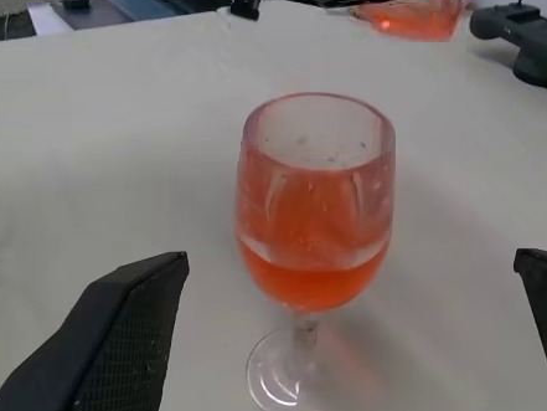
Okay, how far behind point (392, 5) does point (400, 342) sit, in cm? Round it. ~7 centimeters
What is the depth value of the drink at (308, 273), in cm? Round it. ~21 centimeters
Could you estimate how far point (336, 241) is from the camera, in cm? Round it. ~20 centimeters
How much farther into the scene does point (339, 126) lie than point (133, 317), in cm? Round it. ~14 centimeters
What's the distance to point (328, 0) from the camera position, in cm? Round it. ~25 centimeters
Estimate the distance from the camera to point (485, 82). Answer in cm. Round it. ~61 centimeters
